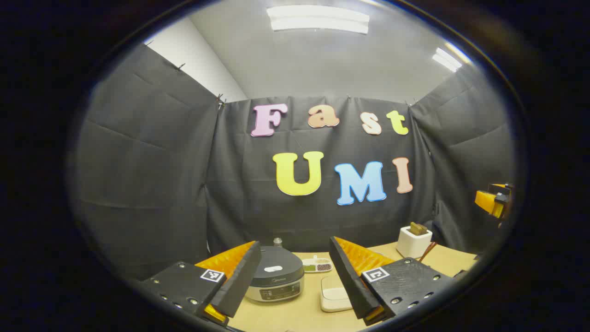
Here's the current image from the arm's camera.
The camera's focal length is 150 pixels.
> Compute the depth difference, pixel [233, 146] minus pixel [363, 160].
The offset in depth of pixel [233, 146] relative to pixel [363, 160] is 15 centimetres.
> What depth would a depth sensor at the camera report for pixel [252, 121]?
From where the picture was taken, pixel [252, 121] is about 115 centimetres away.
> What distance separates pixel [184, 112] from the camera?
From the lens, pixel [184, 112] is about 80 centimetres away.
